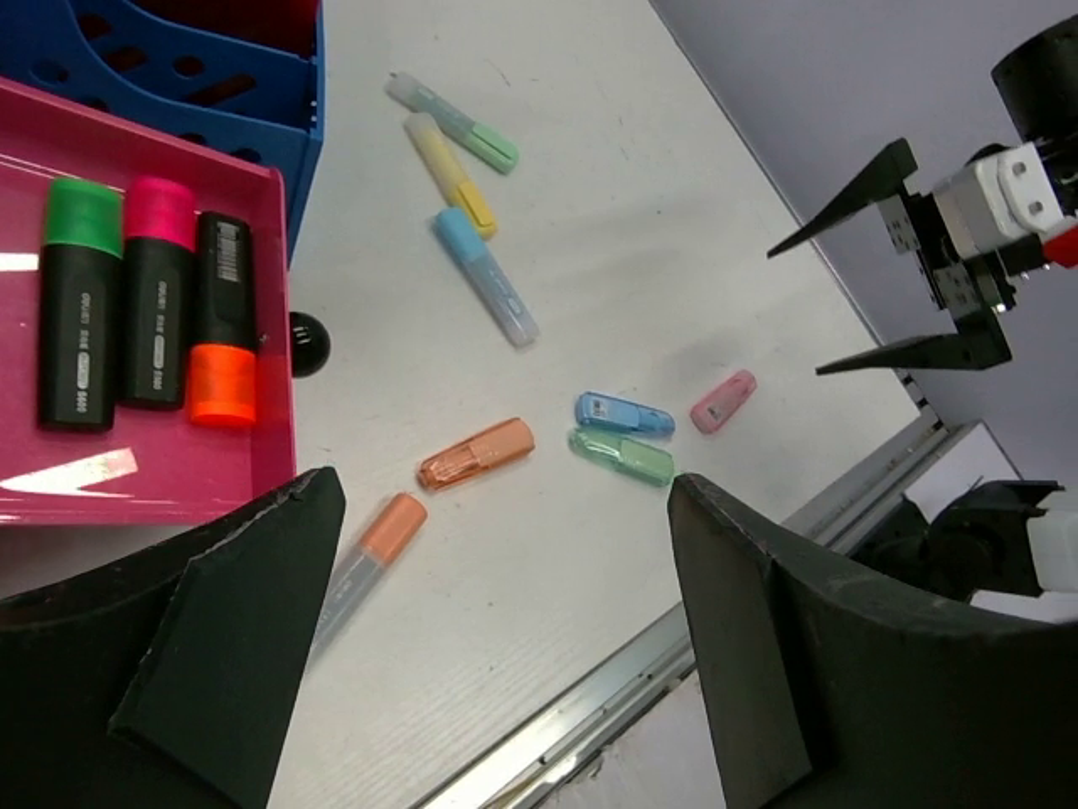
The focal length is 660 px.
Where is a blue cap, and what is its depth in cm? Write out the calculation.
Location: (455, 228)
Edge pixels: (442, 211), (475, 260)
Size in the image = √((475 - 442)² + (260 - 211)²) = 59 px
True size ≈ 4.5 cm
Depth = focal length × true size / size in the image = 660 × 4.5 / 59 = 50.3 cm
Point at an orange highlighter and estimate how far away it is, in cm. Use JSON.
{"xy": [502, 442], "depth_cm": 44.7}
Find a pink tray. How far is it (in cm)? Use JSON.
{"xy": [165, 471], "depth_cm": 26.0}
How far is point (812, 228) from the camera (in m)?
0.439
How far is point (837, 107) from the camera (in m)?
0.715
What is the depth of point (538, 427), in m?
0.479
